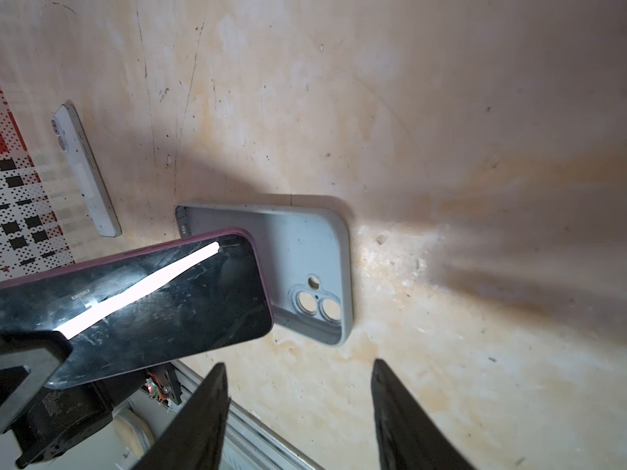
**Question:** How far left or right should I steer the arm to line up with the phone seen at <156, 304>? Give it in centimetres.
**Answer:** Left by 7.4 cm.

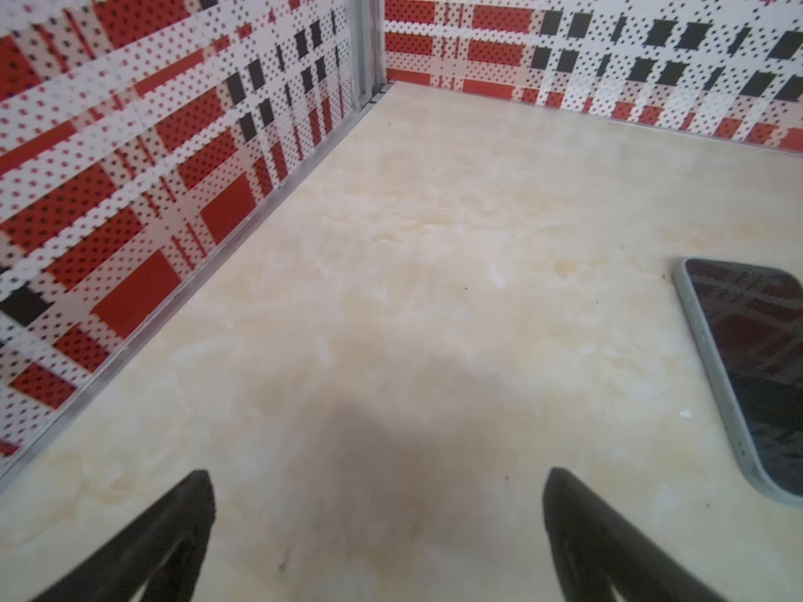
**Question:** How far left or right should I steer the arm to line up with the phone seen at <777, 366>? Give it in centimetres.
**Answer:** Right by 23.3 cm.

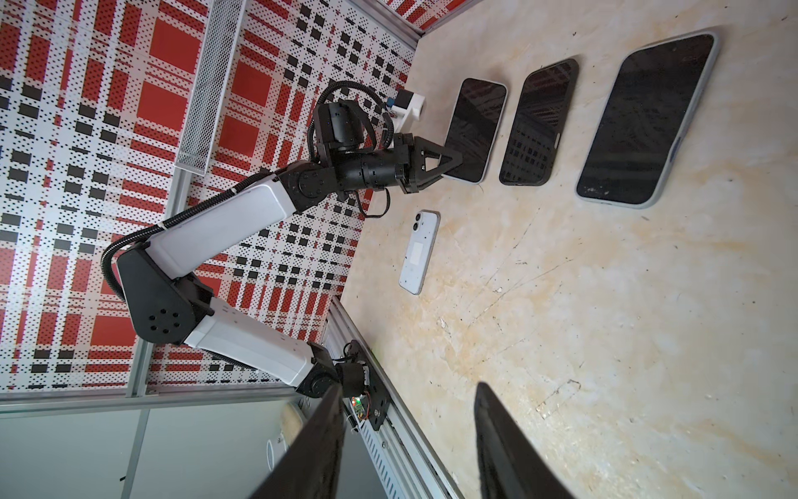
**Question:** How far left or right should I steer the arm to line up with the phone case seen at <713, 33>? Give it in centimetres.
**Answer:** Right by 26.7 cm.

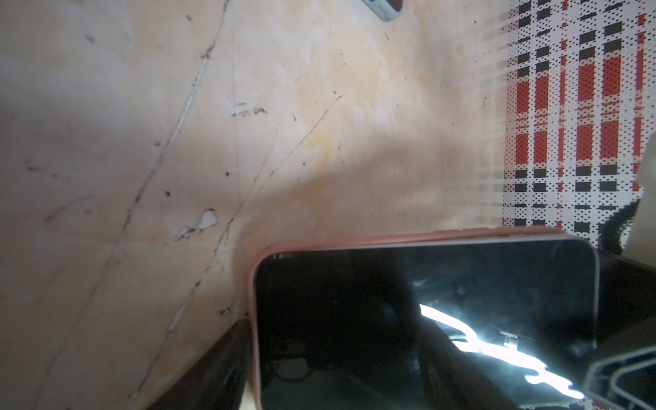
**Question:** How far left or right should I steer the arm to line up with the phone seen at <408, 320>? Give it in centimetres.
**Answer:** Right by 3.4 cm.

